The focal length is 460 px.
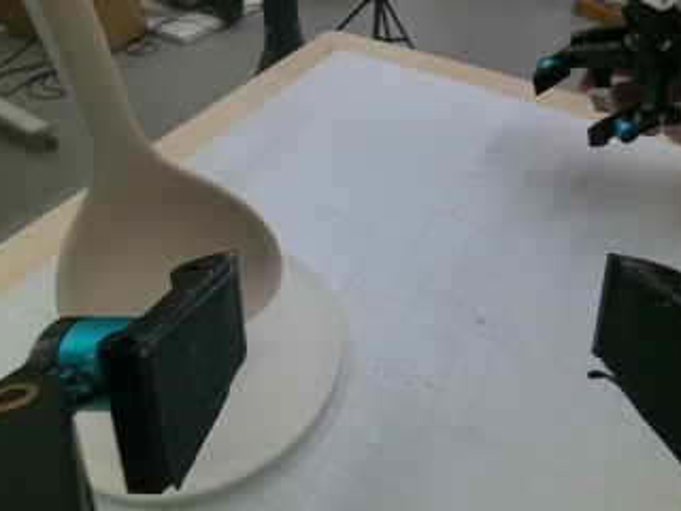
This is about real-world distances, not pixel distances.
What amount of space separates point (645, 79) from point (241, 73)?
1771 mm

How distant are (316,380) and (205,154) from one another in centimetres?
30.0

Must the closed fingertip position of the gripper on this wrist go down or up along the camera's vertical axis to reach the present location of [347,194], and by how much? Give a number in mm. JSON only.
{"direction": "up", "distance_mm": 69}

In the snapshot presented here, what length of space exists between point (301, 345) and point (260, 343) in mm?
29

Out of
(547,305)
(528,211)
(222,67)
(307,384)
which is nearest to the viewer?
(307,384)

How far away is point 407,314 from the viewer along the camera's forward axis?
0.37m

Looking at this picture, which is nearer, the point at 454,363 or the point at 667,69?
the point at 454,363

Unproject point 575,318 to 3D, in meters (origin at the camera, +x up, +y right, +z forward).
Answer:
(-0.052, 0.195, 0.369)

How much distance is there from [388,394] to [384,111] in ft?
1.25

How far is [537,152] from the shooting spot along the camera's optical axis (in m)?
0.53

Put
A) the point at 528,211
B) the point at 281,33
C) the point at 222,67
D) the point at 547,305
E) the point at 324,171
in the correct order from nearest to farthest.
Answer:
the point at 547,305
the point at 528,211
the point at 324,171
the point at 281,33
the point at 222,67

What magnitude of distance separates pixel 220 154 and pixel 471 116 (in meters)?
0.31

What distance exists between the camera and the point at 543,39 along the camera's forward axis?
2278mm

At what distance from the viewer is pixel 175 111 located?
1.71 metres

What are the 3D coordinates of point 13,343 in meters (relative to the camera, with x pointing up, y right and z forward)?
(-0.063, -0.233, 0.346)

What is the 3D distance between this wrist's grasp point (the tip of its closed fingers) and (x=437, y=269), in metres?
0.30

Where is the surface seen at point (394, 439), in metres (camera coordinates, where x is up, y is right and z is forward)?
(-0.121, 0.036, 0.301)

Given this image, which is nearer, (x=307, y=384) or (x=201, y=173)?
(x=307, y=384)

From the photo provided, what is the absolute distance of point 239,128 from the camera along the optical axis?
1.786ft

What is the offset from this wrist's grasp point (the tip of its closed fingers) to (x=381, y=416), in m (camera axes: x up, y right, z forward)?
(-0.101, 0.010, 0.199)

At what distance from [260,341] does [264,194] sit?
6.98 inches

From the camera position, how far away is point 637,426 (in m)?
0.31

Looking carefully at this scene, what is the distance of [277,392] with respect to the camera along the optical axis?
1.023 feet

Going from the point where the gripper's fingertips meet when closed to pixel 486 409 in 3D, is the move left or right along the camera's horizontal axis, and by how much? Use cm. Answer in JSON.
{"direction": "right", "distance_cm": 8.4}

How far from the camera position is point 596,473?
0.28 m

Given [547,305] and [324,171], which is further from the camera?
[324,171]

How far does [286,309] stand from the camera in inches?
14.09
